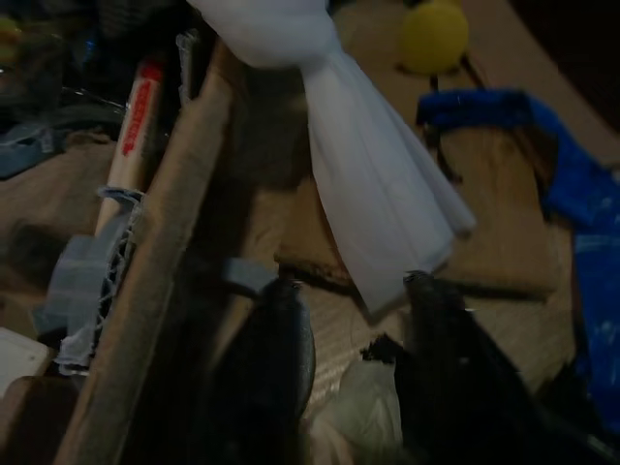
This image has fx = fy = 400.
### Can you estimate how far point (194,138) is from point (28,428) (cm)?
approximately 7.5 cm

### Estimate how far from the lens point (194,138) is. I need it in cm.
approximately 10.3 cm

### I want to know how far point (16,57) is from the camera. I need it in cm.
approximately 14.6 cm

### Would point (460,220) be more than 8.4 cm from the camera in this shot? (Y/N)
Y

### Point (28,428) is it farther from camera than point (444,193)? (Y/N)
N

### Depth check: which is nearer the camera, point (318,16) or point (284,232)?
point (318,16)

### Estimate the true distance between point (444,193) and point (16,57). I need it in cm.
approximately 16.2 cm

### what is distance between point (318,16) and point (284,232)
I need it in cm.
approximately 6.5 cm

